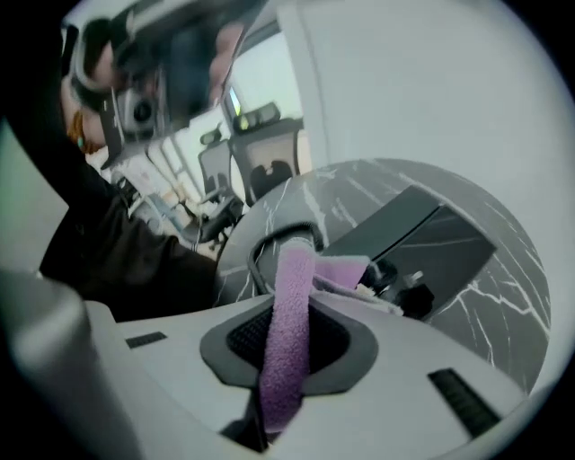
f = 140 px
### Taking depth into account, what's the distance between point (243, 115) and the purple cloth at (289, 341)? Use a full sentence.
The distance separating point (243, 115) and the purple cloth at (289, 341) is roughly 1.195 m.

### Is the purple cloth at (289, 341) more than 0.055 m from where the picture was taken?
yes

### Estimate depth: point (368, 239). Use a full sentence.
Point (368, 239) appears at a camera distance of 0.137 m.

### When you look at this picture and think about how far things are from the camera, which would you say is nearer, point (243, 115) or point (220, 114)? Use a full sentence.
Of the two, point (243, 115) and point (220, 114), the one nearest the camera is point (243, 115).

